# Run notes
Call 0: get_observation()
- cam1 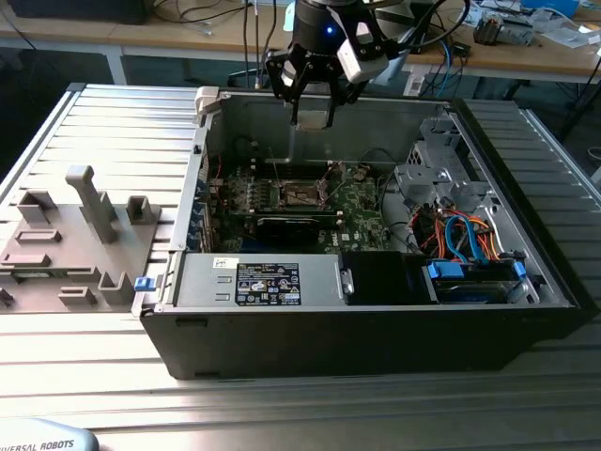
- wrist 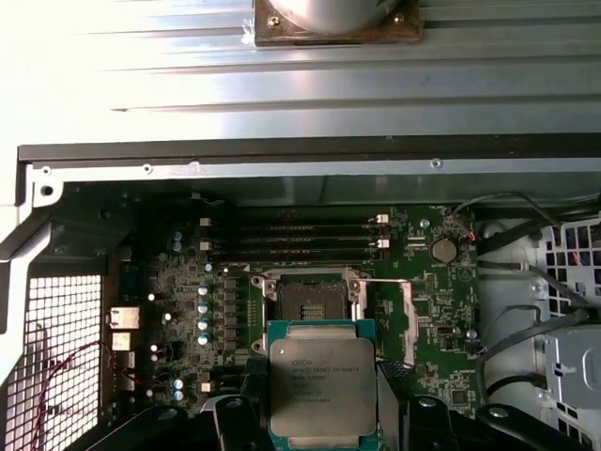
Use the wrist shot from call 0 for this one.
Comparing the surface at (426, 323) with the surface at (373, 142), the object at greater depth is the surface at (426, 323).
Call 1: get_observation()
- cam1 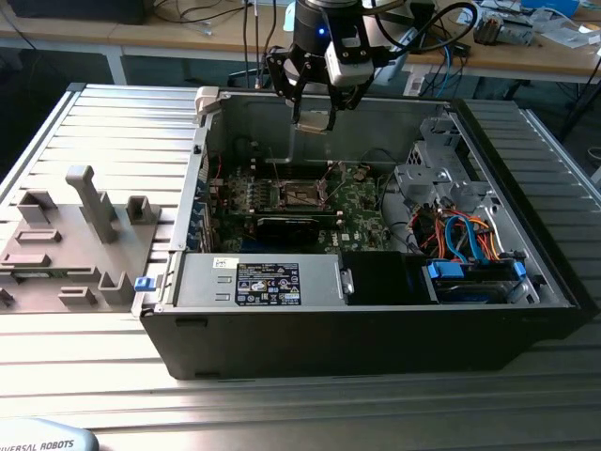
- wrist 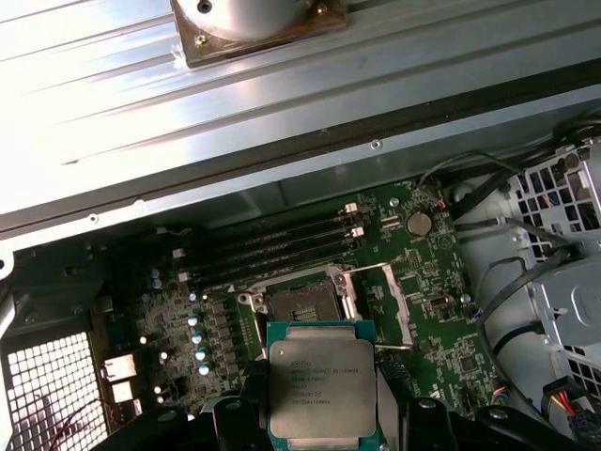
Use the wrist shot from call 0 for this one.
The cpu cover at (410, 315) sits 0.315 meters from the camera.
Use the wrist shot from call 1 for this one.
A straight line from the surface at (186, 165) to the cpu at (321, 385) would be 0.115 meters long.
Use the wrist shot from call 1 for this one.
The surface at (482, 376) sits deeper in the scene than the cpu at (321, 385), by 0.159 meters.
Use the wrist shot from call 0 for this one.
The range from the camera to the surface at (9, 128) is 0.347 meters.
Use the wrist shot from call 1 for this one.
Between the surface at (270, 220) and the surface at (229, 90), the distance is 0.127 meters.
